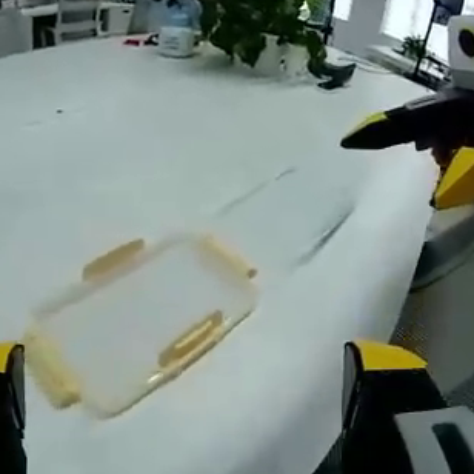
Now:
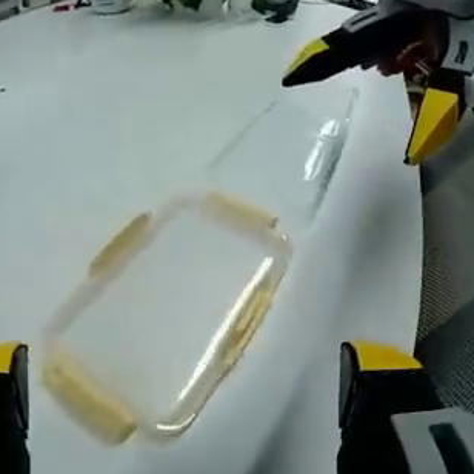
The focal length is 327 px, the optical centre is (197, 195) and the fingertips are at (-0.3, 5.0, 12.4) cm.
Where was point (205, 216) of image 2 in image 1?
[192, 255]
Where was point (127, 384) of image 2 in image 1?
[84, 366]
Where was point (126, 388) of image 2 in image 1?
[83, 369]
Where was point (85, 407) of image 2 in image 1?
[44, 372]
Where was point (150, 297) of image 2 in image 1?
[124, 307]
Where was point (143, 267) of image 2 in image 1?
[127, 282]
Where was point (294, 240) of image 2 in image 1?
[263, 292]
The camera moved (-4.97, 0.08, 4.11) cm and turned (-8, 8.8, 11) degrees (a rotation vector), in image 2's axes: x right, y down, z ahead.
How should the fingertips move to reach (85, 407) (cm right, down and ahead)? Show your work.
Match in image 1: (44, 372)
Lens distortion: too large to triangulate
Depth by eye ~ 15.0 cm
Right of the camera ~ -6.4 cm
Down from the camera ~ 12.1 cm
Offset = (right, down, depth) - fingertips = (-6.4, 12.1, 15.0) - (-0.3, 5.0, 12.4) = (-6.1, 7.1, 2.6) cm
Between the fingers? no
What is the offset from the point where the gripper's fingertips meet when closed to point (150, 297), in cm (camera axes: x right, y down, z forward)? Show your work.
Match in image 1: (124, 307)
Lens distortion: small
With the camera's turn undone = (124, 307) rotated by (8, -8.8, -11) degrees = (92, 278)
Shift in x = 92 - 150 = -58 px
Pixels from centre = 92 - 197 = -105 px
Depth = (focal length * move right - pixels from centre * move ahead) / shift = (327 * (-4.97) - (-105) * 4.11) / (-58) = (-1625.19 - (-431.55)) / (-58) = -1193.64 / (-58) = 20.6 cm
Right of the camera ~ -3.1 cm
Down from the camera ~ 6.8 cm
Offset = (right, down, depth) - fingertips = (-3.1, 6.8, 20.6) - (-0.3, 5.0, 12.4) = (-2.8, 1.8, 8.2) cm
Between the fingers? no
